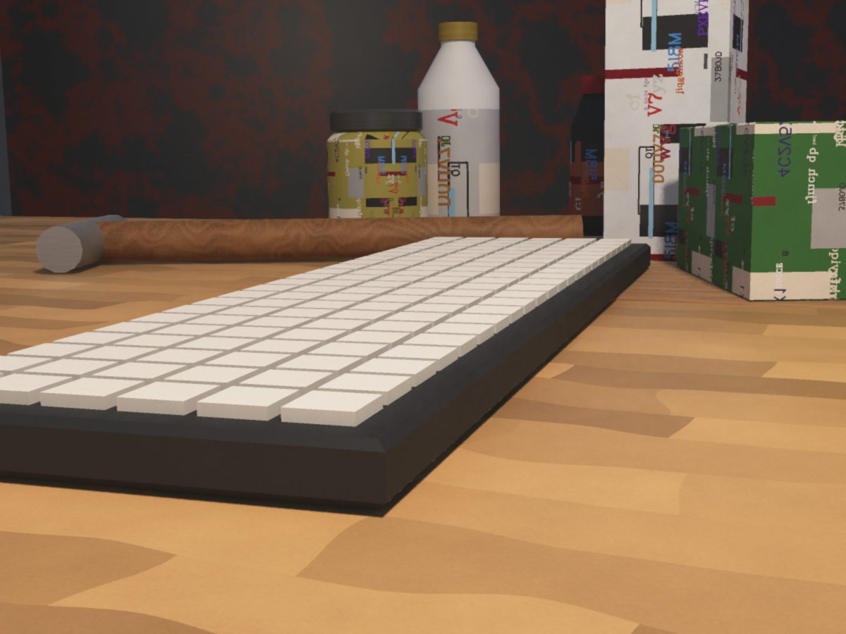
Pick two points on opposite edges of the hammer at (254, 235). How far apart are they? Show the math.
Real size ≈ 32.0 cm
Edges: (36, 246), (581, 219)
Apparent size = √((581 - 36)² + (246 - 219)²) = 546 px
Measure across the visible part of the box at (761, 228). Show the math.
Real size ≈ 7.6 cm
Edges: (761, 122), (761, 301)
Apparent size = 301 - 122 = 179 px
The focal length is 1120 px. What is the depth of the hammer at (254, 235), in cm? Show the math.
Depth = focal length · real size / apparent size = 1120 · 32.0 / 546 = 65.6 cm
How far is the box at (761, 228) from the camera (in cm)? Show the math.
Depth = focal length · real size / apparent size = 1120 · 7.6 / 179 = 47.6 cm
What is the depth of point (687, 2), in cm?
63.1
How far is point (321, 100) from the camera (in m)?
3.082
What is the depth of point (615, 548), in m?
0.195
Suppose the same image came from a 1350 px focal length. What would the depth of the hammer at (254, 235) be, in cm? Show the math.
Depth = focal length · real size / apparent size = 1350 · 32.0 / 546 = 79.1 cm
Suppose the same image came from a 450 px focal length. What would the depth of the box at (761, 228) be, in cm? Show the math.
Depth = focal length · real size / apparent size = 450 · 7.6 / 179 = 19.1 cm
